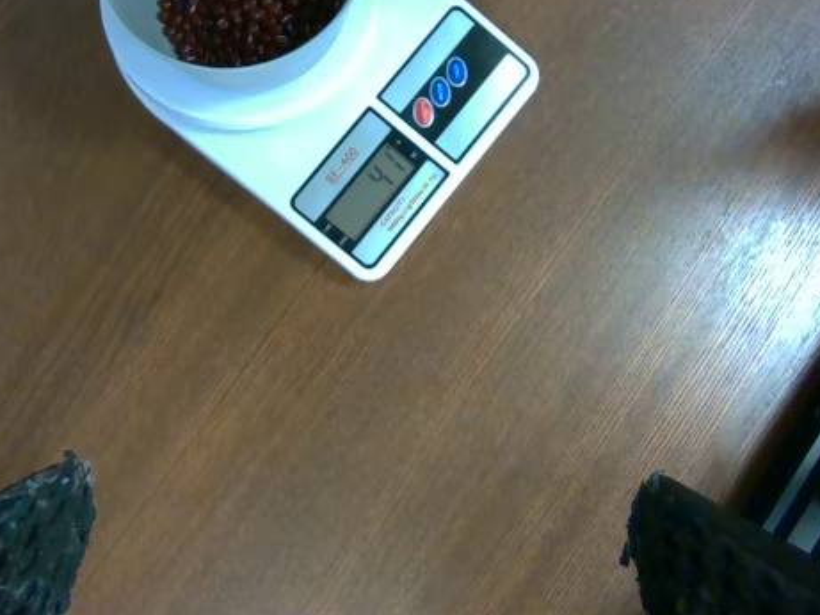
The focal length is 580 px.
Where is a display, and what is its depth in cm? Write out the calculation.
Location: (388, 171)
Edges: (340, 228), (401, 154)
Apparent span = √((401 - 340)² + (228 - 154)²) = 96 px
Actual span ≈ 5.1 cm
Distance = focal length · actual span / apparent span = 580 · 5.1 / 96 = 30.8 cm
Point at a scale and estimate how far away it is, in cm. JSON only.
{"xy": [353, 143], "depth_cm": 30.2}
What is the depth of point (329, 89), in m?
0.29
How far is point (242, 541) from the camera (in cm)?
30.2
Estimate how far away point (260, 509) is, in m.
0.30
